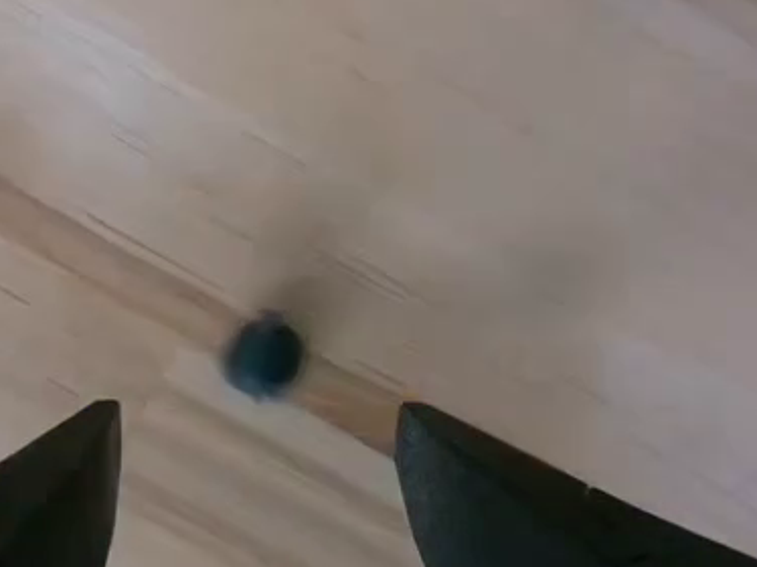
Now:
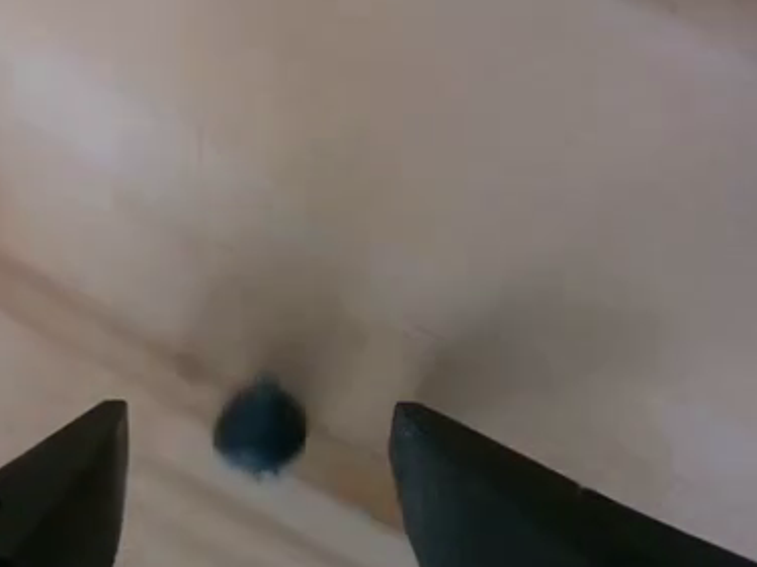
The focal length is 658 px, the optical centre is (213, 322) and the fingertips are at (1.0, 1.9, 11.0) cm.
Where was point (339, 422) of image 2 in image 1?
[338, 354]
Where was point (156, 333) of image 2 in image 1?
[172, 272]
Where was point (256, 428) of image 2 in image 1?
[258, 358]
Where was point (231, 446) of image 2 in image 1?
[235, 373]
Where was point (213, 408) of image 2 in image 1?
[221, 339]
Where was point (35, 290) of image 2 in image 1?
[61, 231]
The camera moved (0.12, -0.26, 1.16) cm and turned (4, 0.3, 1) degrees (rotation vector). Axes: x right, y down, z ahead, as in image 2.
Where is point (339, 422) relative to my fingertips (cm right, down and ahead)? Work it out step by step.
In image 1: (338, 354)
Lens distortion: small
Without the rotation = (338, 354) rotated by (-4, -0.3, -1) degrees = (336, 398)
Parallax in y = 398 - 422 = -24 px
Pixels from centre = 398 - 322 = 76 px
Depth = (focal length * move down - pixels from centre * move ahead) / parallax = (658 * (-0.26) - 76 * 1.16) / (-24) = (-171.08 - 88.16) / (-24) = -259.24 / (-24) = 10.8 cm
Right of the camera = (x - centre x) * depth / focal length = (339 - 213) * 10.8 / 658 = 2.1 cm
Down from the camera = (y - centre y) * depth / focal length = (422 - 322) * 10.8 / 658 = 1.6 cm
From the fingertips = (right, down, depth) - fingertips = (2.1, 1.6, 10.8) - (1.0, 1.9, 11.0) = (1.1, -0.3, -0.2) cm
Would closing now pinch that exact spot? yes
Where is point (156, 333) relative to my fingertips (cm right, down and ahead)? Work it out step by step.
In image 1: (172, 272)
Lens distortion: small
Without the rotation = (172, 272) rotated by (-4, -0.3, -1) degrees = (168, 319)
Parallax in y = 319 - 333 = -14 px
Pixels from centre = 319 - 322 = -3 px
Depth = (focal length * move down - pixels from centre * move ahead) / parallax = (658 * (-0.26) - (-3) * 1.16) / (-14) = (-171.08 - (-3.48)) / (-14) = -167.6 / (-14) = 12.0 cm
Right of the camera = (x - centre x) * depth / focal length = (156 - 213) * 12.0 / 658 = -1.0 cm
Down from the camera = (y - centre y) * depth / focal length = (333 - 322) * 12.0 / 658 = 0.2 cm
From the fingertips = (right, down, depth) - fingertips = (-1.0, 0.2, 12.0) - (1.0, 1.9, 11.0) = (-2.0, -1.7, 1.0) cm
Would closing now pinch that exact spot? no
